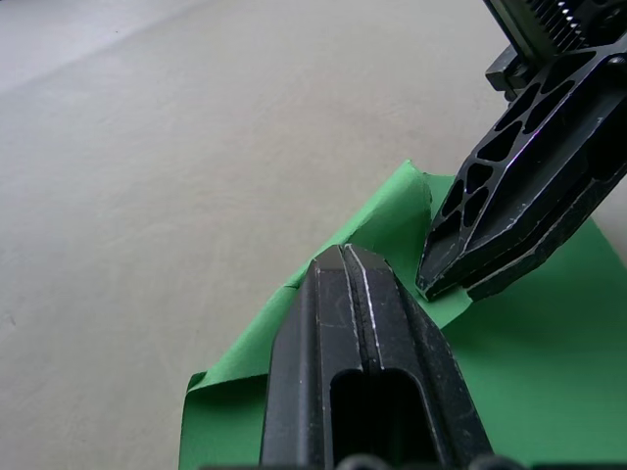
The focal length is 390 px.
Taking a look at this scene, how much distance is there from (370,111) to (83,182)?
0.109m

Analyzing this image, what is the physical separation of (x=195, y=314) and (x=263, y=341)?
2.2 cm

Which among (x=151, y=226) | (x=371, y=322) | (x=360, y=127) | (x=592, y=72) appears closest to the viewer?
(x=371, y=322)

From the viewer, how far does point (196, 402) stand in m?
0.084

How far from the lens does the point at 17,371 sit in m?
0.088

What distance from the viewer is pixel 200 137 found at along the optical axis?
141 millimetres

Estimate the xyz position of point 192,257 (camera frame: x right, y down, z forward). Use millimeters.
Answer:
(-34, 6, 109)

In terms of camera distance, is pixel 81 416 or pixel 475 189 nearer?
pixel 81 416

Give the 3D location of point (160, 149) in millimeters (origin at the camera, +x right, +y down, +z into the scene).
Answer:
(-54, -30, 135)

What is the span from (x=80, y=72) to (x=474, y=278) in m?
0.169

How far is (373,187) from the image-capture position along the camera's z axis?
0.138 meters

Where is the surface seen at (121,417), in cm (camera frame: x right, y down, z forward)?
(-4.1, 4.0, 8.2)

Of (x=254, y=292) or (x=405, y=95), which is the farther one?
(x=405, y=95)

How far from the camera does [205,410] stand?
0.081m

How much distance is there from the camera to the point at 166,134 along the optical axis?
140 millimetres

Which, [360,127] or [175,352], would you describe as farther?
[360,127]

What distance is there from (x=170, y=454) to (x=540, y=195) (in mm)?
102

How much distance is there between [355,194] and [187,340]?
72 mm

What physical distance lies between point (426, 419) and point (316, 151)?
0.345 ft

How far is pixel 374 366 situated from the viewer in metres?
0.058

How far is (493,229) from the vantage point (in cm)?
9.5

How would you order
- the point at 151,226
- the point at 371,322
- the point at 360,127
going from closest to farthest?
1. the point at 371,322
2. the point at 151,226
3. the point at 360,127

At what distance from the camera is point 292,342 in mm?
64
